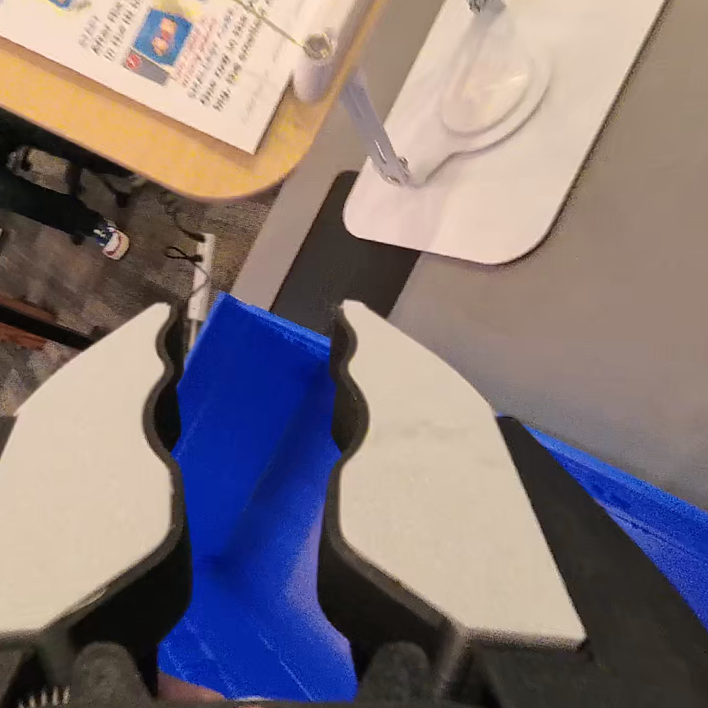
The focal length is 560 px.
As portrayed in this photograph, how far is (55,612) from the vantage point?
58 mm

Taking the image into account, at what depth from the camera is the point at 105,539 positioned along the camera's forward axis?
67 millimetres

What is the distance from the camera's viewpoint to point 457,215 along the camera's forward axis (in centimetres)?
39.3

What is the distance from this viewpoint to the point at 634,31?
36.2 centimetres

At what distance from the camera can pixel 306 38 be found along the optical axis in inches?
9.47

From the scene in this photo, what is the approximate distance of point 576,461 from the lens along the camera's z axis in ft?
0.671

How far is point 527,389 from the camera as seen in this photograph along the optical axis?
33.3 centimetres

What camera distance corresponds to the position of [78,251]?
255.3 centimetres

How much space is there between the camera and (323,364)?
42.1 centimetres
